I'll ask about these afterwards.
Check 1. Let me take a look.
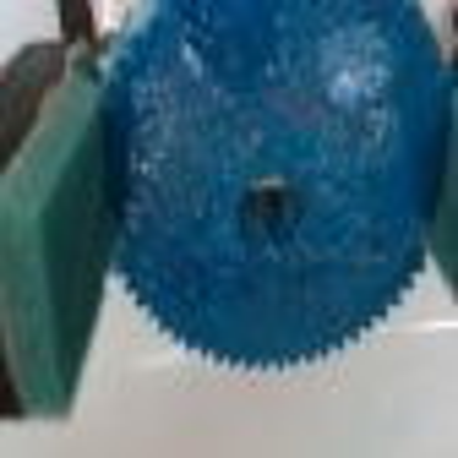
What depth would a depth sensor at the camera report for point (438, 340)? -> roughly 400 millimeters
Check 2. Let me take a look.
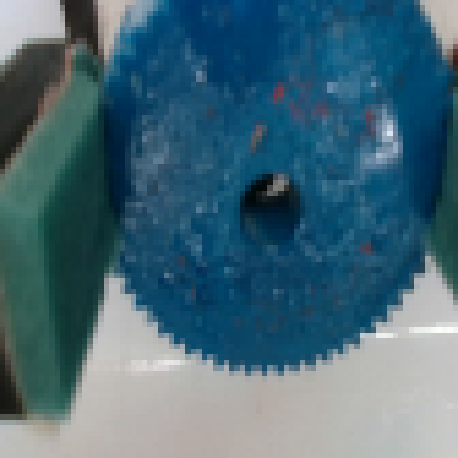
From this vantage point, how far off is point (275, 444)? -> roughly 431 millimeters
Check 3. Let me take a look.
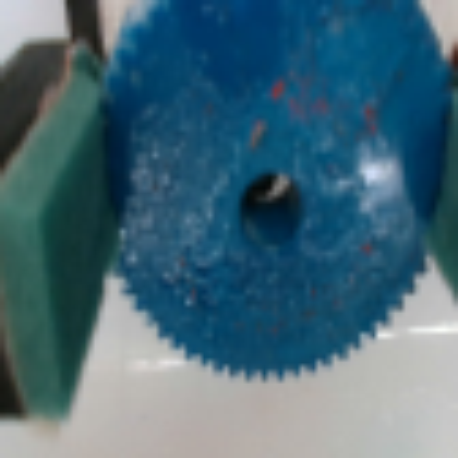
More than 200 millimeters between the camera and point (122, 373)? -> yes
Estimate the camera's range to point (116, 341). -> roughly 419 millimeters
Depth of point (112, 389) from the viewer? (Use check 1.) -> roughly 412 millimeters
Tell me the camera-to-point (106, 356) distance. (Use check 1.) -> roughly 403 millimeters
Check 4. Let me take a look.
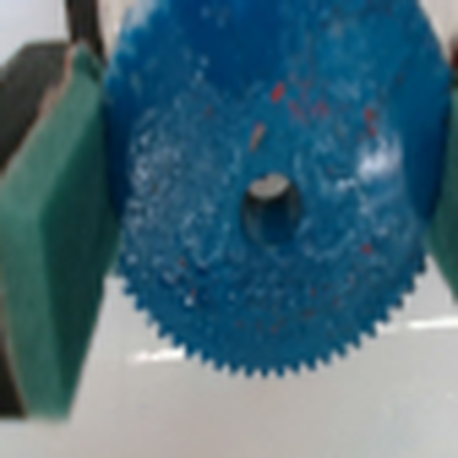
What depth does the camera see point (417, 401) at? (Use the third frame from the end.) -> roughly 423 millimeters
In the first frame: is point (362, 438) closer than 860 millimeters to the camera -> yes
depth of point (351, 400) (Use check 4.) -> roughly 427 millimeters
